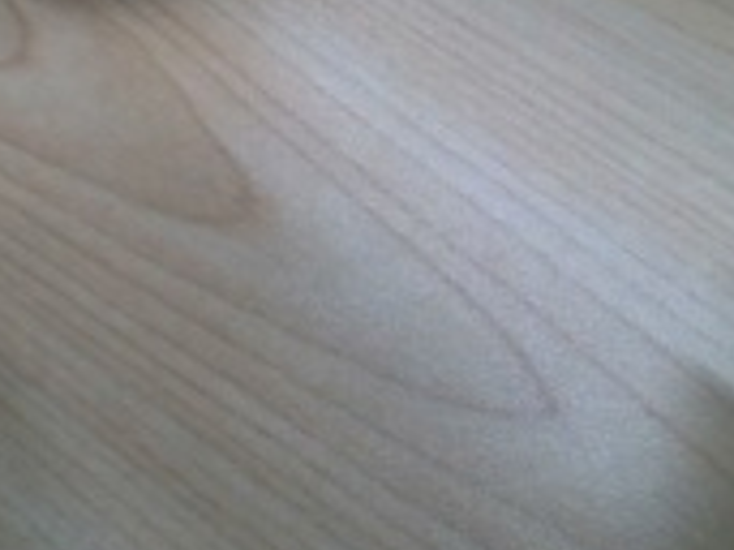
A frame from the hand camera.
Point (156, 483) is at a depth of 0.115 metres.
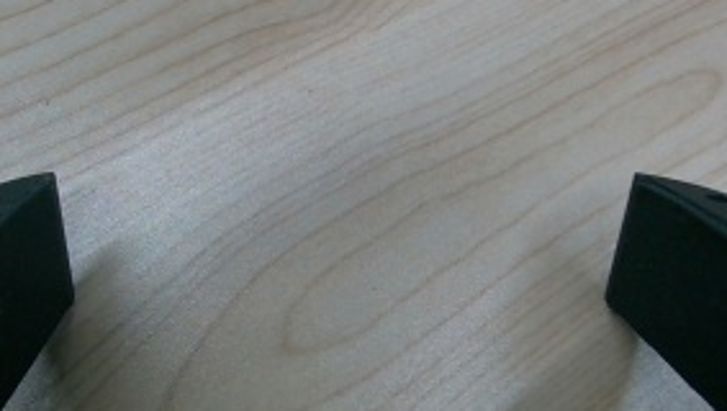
Point (175, 155) is at a depth of 0.070 metres.
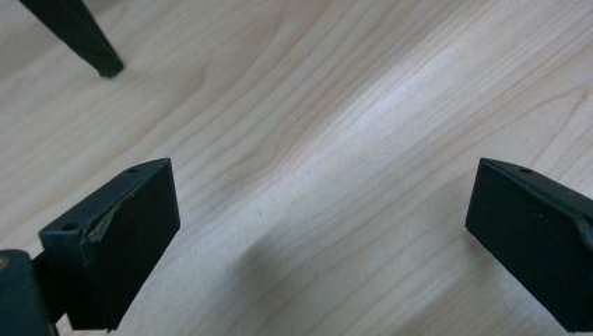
Point (340, 314) is at a depth of 0.119 metres.
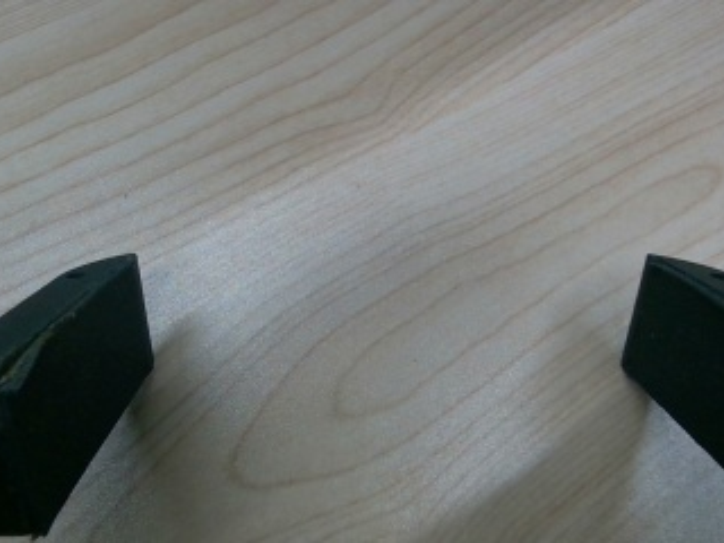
Point (288, 55) is at a depth of 0.086 metres.
